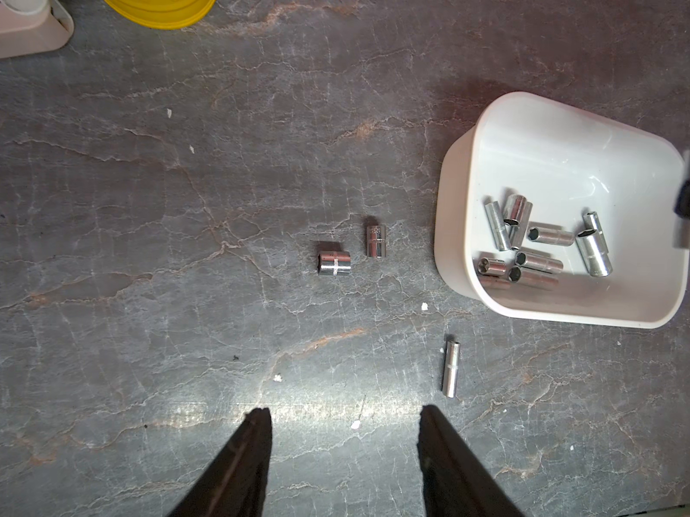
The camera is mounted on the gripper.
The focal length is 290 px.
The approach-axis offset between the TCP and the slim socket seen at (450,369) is 0.139 metres.
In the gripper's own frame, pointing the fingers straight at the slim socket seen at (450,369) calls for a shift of 0.101 metres right and 0.126 metres down.
